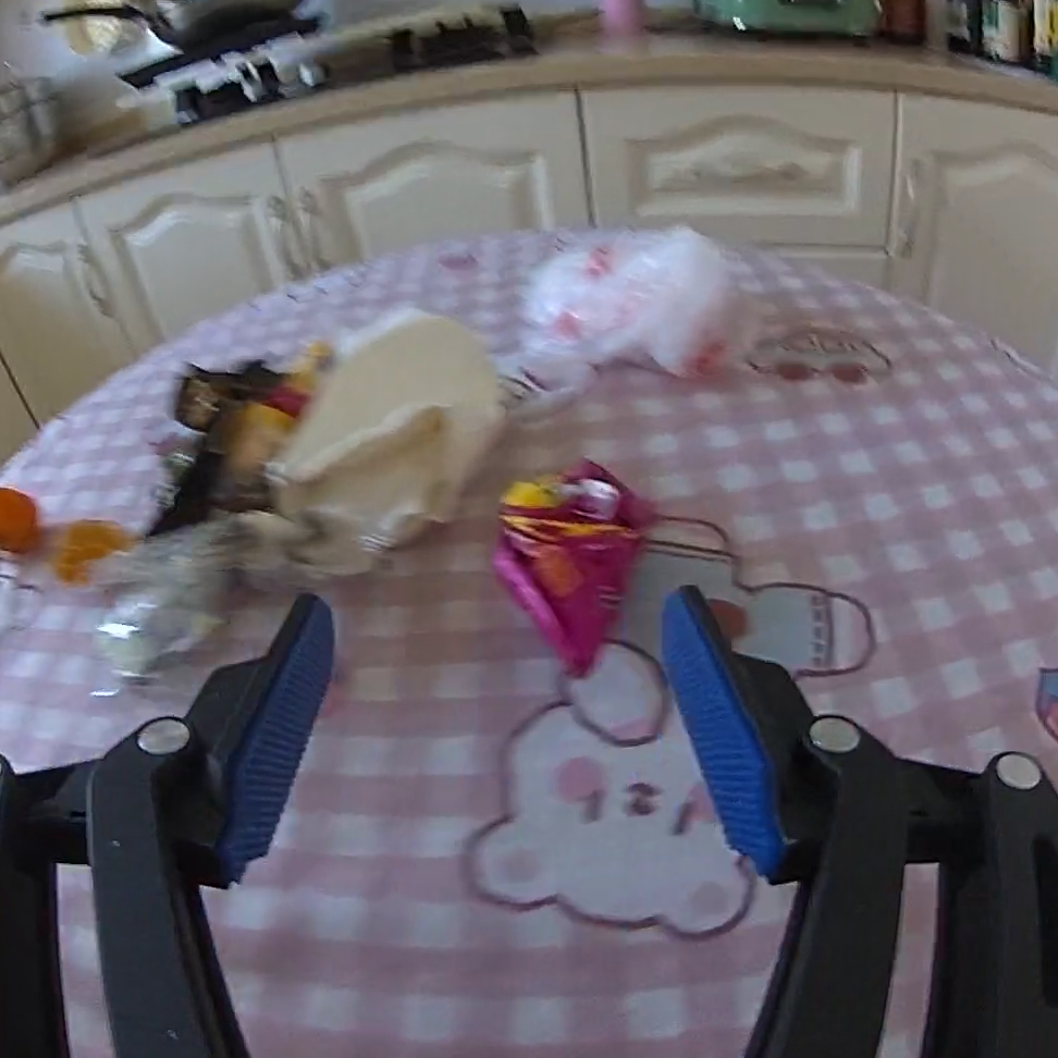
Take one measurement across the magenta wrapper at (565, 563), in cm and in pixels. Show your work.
Real span ≈ 3.9 cm
Opposite edges: (497, 541), (627, 584)
Span in pixels = √((627 − 497)² + (584 − 541)²) = 137 px
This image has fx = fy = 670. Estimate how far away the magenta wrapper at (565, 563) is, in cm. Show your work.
Distance from the camera = focal length × real span ÷ span in pixels = 670 × 3.9 ÷ 137 = 19.1 cm
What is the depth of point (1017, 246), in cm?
71.6
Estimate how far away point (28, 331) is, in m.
1.106
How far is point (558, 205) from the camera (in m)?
0.829
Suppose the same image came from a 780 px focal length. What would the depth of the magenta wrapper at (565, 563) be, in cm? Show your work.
Distance from the camera = focal length × real span ÷ span in pixels = 780 × 3.9 ÷ 137 = 22.2 cm
